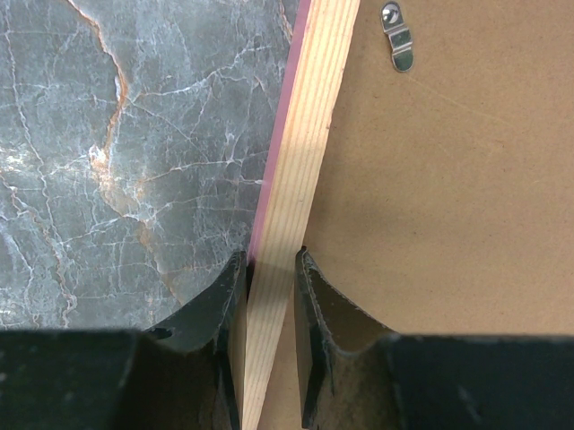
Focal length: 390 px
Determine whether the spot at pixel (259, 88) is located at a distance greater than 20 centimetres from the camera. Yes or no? No
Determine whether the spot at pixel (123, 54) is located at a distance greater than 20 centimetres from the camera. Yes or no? No
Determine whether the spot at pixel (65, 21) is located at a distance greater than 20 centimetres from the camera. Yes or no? No
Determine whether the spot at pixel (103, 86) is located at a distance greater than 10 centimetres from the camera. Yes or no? Yes
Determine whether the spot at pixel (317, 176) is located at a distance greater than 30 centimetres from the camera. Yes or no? No
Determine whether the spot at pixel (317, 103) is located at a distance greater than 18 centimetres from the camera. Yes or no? No
